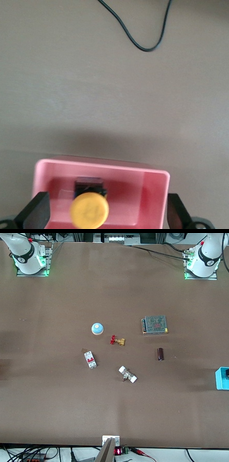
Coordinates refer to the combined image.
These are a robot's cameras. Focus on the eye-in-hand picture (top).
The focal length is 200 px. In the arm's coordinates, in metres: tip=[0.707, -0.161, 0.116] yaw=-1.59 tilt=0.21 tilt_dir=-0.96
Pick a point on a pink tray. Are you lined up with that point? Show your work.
Pink tray: pixel (153, 201)
Going straight down, the gripper lands at: (100, 169)
Offset right in the image ≈ 0.064 m
Offset up in the image ≈ -0.039 m
Image right, in the arm's axes = (cos(yaw), sin(yaw)) = (cos(-1.59), sin(-1.59)) = (-0.019, -1.000)
Image up, in the arm's axes = (-sin(yaw), cos(yaw)) = (1.000, -0.019)
Move = offset right × image right + offset up × image up = 0.064 × (-0.019, -1.000) + (-0.039) × (1.000, -0.019) = (-0.040, -0.063) m
Goal = tip + move = (0.707, -0.161) + (-0.040, -0.063) = (0.667, -0.224) m
Length of the move = √((-0.040)² + (-0.063)²) = 0.075 m
Lined up (within 0.02 m)? 0.075 ≥ 0.02, so no
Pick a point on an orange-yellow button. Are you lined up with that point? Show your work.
Orange-yellow button: pixel (90, 210)
Going straight down, the gripper lands at: (100, 169)
Offset right in the image ≈ -0.016 m
Offset up in the image ≈ -0.026 m
Image right, in the arm's axes = (cos(yaw), sin(yaw)) = (cos(-1.59), sin(-1.59)) = (-0.019, -1.000)
Image up, in the arm's axes = (-sin(yaw), cos(yaw)) = (1.000, -0.019)
Move = offset right × image right + offset up × image up = -0.016 × (-0.019, -1.000) + (-0.026) × (1.000, -0.019) = (-0.026, 0.016) m
Goal = tip + move = (0.707, -0.161) + (-0.026, 0.016) = (0.681, -0.145) m
Length of the move = √((-0.026)² + 0.016²) = 0.031 m
Lined up (within 0.02 m)? 0.031 ≥ 0.02, so no
